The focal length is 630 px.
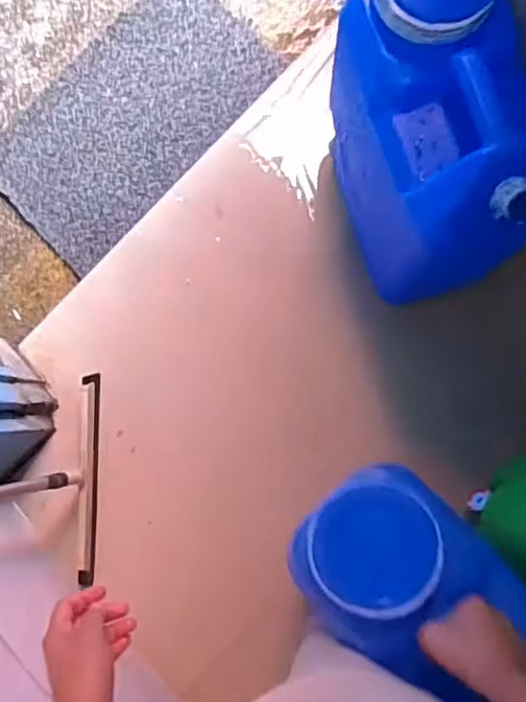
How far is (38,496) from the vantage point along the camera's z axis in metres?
0.996

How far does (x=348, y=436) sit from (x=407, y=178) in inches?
18.31

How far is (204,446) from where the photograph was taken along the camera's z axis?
104.6 cm

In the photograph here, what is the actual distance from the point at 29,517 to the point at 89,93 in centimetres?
86.7

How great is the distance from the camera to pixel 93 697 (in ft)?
1.488

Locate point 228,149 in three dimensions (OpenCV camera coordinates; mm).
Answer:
(-63, -335, 1055)

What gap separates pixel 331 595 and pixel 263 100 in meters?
0.826

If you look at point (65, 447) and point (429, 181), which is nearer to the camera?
point (429, 181)

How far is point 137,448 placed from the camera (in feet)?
3.366

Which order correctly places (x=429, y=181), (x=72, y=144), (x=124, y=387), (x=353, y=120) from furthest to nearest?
(x=72, y=144) → (x=124, y=387) → (x=353, y=120) → (x=429, y=181)

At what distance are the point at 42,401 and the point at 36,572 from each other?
261mm

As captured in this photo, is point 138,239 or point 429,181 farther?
point 138,239

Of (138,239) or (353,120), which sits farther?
(138,239)

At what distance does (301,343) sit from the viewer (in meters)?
1.072

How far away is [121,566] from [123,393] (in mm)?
279

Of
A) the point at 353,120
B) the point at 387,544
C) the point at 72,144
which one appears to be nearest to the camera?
the point at 387,544

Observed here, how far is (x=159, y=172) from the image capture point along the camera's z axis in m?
1.265

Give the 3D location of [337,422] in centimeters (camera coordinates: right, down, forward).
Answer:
(11.7, 11.9, 105.6)

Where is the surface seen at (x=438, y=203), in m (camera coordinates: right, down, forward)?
(0.185, -0.158, 0.700)

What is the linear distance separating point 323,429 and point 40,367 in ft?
1.612

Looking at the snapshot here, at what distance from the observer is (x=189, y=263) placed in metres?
1.056

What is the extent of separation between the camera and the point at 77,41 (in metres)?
1.315

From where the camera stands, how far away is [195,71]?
4.223 feet
